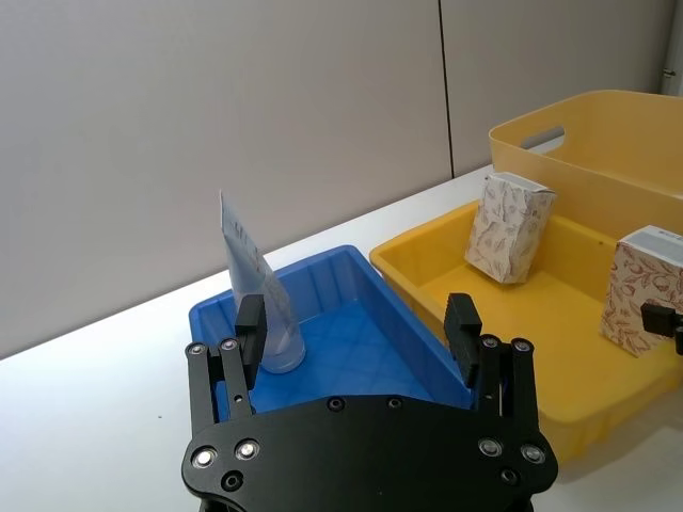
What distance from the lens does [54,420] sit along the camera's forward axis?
372mm

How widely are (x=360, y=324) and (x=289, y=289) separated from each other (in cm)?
7.6

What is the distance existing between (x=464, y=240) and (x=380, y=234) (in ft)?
0.419

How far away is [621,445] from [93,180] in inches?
19.93

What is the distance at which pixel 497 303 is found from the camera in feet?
1.352

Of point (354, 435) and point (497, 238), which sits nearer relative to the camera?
point (354, 435)

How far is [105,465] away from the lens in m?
0.330

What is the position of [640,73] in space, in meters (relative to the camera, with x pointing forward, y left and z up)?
(0.729, -0.526, 0.323)

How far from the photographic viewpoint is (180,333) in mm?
452

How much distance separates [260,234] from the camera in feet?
1.774

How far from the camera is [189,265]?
0.514m

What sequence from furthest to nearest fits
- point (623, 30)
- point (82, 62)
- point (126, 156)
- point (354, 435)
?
point (623, 30)
point (126, 156)
point (82, 62)
point (354, 435)

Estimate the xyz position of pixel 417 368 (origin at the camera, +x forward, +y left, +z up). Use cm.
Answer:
(33.3, -6.1, -8.8)

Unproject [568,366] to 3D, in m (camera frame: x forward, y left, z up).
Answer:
(0.340, -0.186, -0.089)

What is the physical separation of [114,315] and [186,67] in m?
0.290

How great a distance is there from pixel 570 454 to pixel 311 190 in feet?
1.298

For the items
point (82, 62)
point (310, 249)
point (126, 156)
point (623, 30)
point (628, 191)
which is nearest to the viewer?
point (628, 191)

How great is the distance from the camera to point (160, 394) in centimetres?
38.5

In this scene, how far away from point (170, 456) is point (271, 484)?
0.920ft

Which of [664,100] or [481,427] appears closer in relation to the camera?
[481,427]

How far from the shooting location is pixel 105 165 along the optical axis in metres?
0.417

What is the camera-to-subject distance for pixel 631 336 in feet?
1.077
